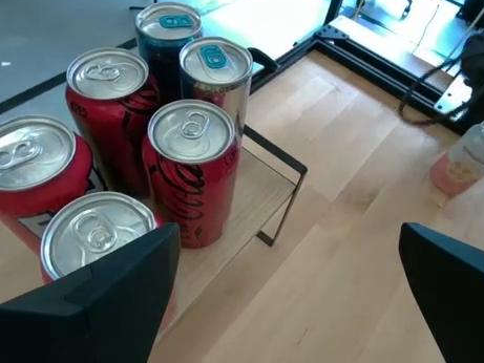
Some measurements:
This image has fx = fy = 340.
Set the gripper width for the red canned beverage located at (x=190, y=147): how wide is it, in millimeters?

58

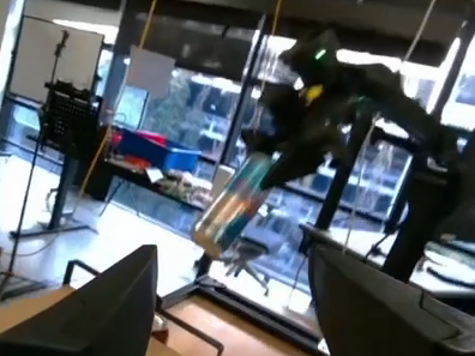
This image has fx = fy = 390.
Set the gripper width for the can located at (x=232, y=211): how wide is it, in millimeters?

49

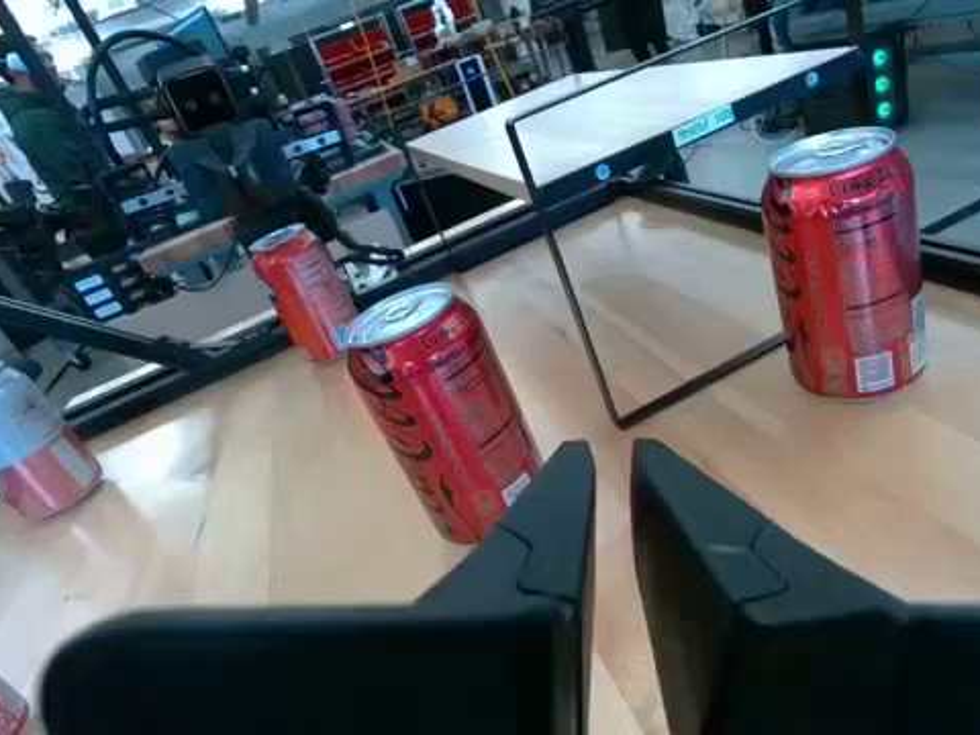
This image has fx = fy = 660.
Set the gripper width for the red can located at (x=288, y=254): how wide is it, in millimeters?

62

